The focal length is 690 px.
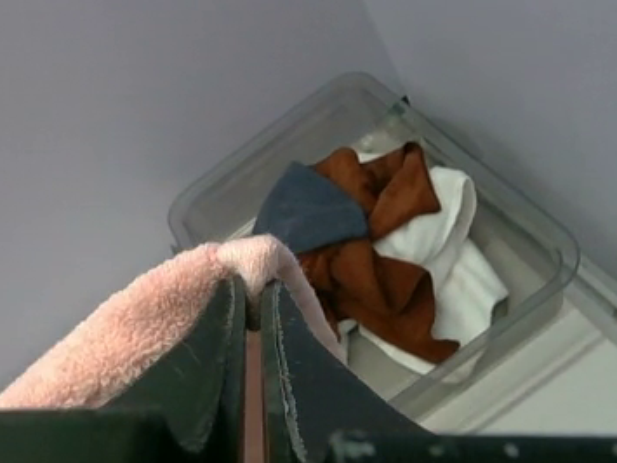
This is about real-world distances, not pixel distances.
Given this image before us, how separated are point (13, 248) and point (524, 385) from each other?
588 millimetres

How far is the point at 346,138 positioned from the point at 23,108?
39.7cm

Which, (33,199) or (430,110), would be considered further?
(430,110)

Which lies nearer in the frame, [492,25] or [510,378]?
[492,25]

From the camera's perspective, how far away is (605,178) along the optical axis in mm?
572

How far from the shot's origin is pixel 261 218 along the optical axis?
0.768m

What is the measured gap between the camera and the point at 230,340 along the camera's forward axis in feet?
0.351

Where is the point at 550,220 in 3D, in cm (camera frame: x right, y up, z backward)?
(21.1, 1.0, -61.6)

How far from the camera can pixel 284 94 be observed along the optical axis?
2.773 ft

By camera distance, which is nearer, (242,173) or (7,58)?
(7,58)

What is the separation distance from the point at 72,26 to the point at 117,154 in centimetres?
16.0

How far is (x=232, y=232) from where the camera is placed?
0.882 metres

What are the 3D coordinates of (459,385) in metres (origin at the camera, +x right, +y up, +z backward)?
(0.137, -0.140, -0.637)

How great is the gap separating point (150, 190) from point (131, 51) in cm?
18.1

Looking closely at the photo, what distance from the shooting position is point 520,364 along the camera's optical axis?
628mm

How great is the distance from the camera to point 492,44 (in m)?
0.596

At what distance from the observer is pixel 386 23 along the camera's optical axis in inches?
31.39

